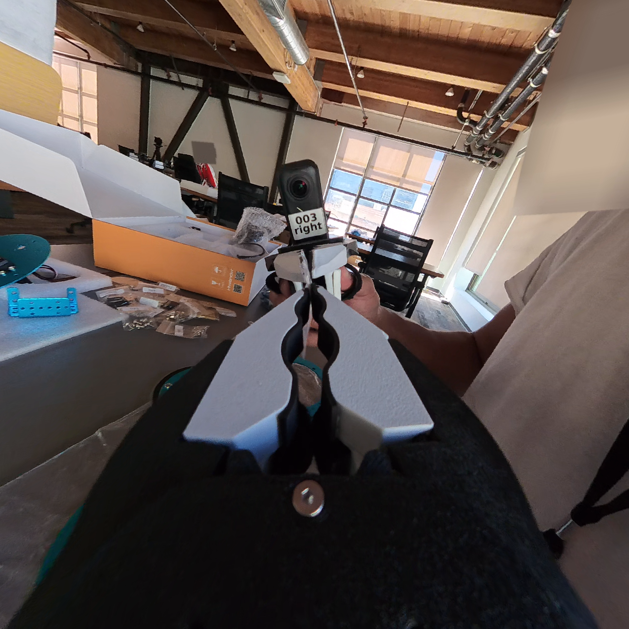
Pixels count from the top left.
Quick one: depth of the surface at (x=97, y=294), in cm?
The camera is 38.9 cm from the surface at (x=97, y=294).
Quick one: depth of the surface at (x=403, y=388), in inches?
3.0 in.
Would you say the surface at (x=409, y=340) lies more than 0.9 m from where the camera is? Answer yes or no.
no
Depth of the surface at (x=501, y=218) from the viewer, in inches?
About 165.5 in.
